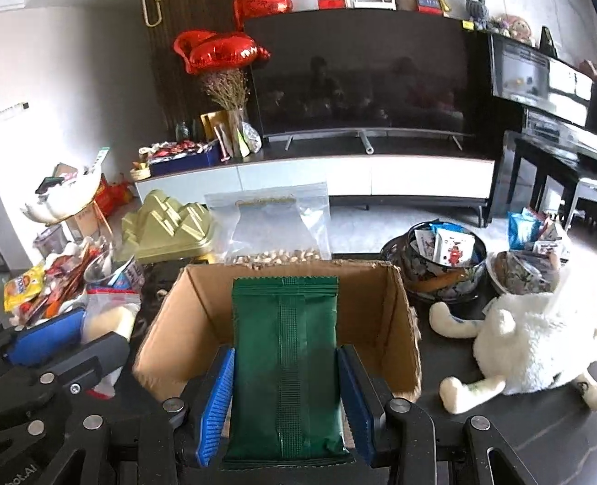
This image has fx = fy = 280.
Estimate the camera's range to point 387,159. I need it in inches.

~48.9 inches.

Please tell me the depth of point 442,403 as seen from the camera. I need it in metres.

~0.275 metres.

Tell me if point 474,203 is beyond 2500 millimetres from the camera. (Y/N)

N.

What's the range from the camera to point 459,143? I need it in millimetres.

~1332 millimetres.

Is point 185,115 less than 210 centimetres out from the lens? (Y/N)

Y.

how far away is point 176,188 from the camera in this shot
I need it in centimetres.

~141.0 centimetres.

